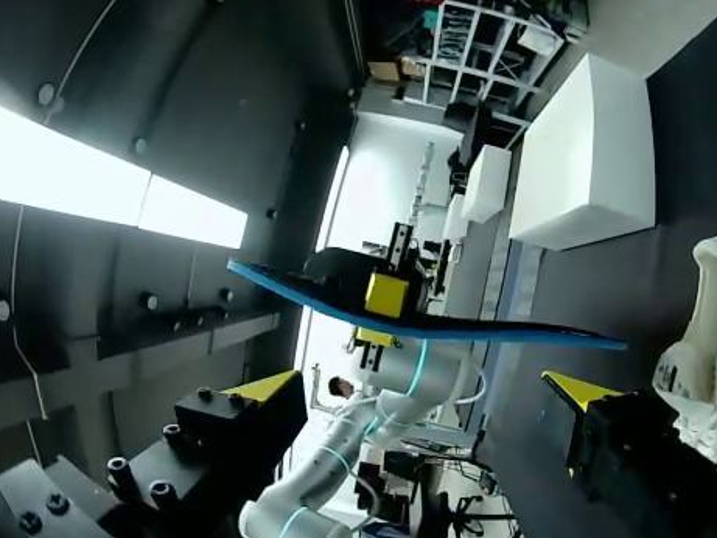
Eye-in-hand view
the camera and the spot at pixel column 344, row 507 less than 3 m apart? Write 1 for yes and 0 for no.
0

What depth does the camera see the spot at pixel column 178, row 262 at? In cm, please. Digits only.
298

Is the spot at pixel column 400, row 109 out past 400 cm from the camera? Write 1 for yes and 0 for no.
1

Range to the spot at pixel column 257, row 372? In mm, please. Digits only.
5224

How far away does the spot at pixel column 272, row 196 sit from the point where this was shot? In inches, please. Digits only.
189

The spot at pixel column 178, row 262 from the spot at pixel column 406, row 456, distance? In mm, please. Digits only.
2734

